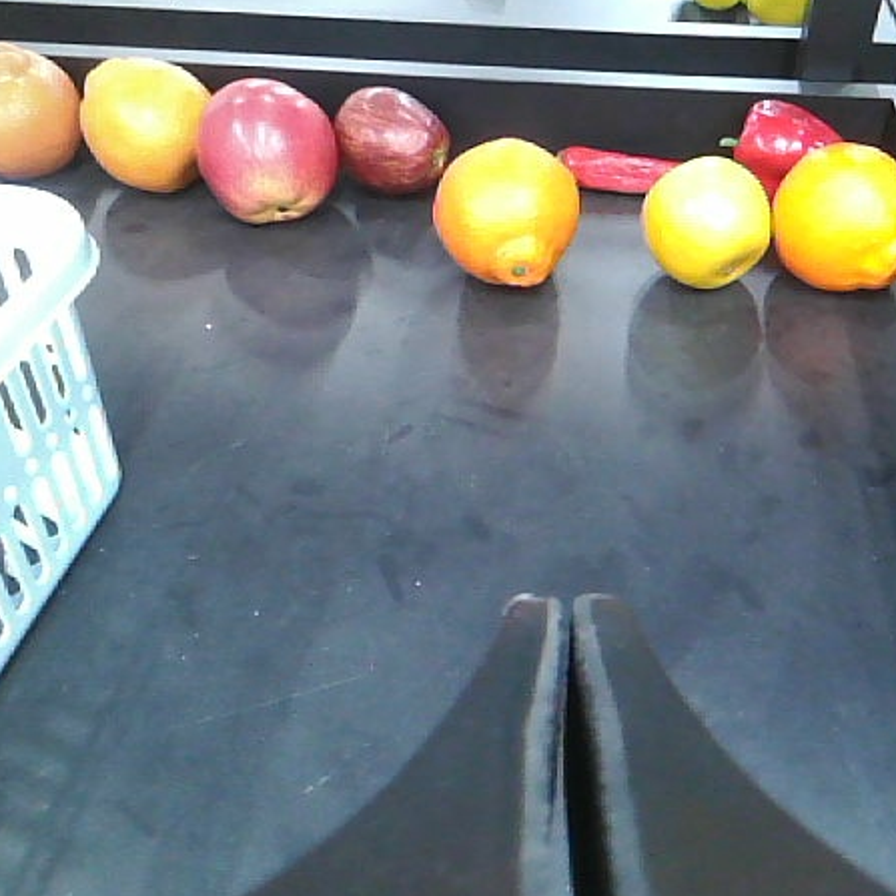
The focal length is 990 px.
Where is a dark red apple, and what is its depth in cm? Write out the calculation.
Position in the image: (393, 143)
Opposite edges: (368, 184), (412, 96)
Apparent span = √((412 − 368)² + (184 − 96)²) = 98 px
True span ≈ 7.1 cm
Distance = focal length × true span / apparent span = 990 × 7.1 / 98 = 71.7 cm
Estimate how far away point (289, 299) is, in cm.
65.0
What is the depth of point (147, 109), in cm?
69.1
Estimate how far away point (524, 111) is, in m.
0.766
